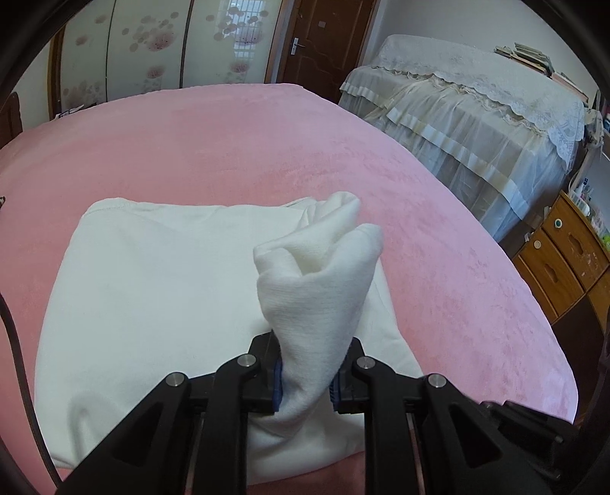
spatial distance the surface at (226,197) to the surface at (399,317)	8.3 in
depth reading for the surface at (399,317)	7.1 in
the surface at (391,98)/the surface at (342,396) closer to camera	the surface at (342,396)
the surface at (339,304) distance from viewpoint	3.0 in
viewer distance to the surface at (284,77)	77.2 in
the surface at (284,77) / the surface at (370,74) distance	49.0 in
the surface at (226,197) distance from lens	9.7 in
